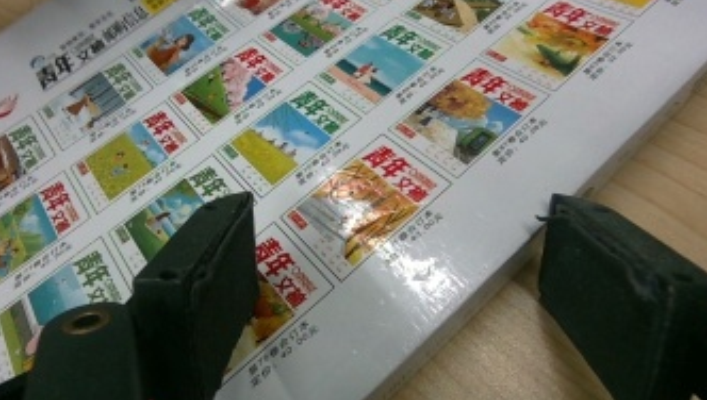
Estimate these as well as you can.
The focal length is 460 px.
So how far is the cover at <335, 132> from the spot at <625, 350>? ~8.7 cm
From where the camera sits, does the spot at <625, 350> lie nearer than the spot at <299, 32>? Yes
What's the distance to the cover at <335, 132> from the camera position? ~12.9 cm
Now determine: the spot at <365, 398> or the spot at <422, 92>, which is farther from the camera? The spot at <422, 92>
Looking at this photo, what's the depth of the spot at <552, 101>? ~11.8 cm
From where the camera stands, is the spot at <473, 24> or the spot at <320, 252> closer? The spot at <320, 252>
